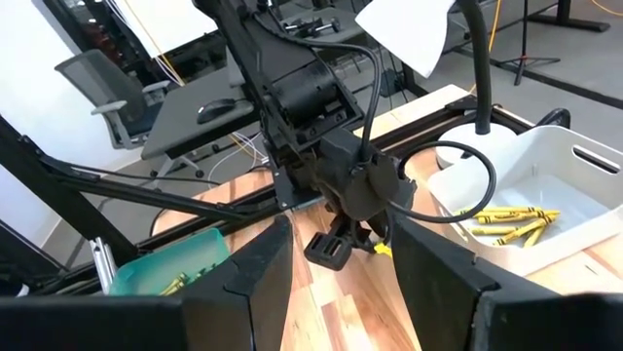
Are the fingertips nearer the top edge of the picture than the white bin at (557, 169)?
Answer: No
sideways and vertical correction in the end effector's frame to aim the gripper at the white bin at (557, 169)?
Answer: Right: 12.3 in; down: 3.4 in
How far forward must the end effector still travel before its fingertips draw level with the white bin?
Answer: 12.0 in
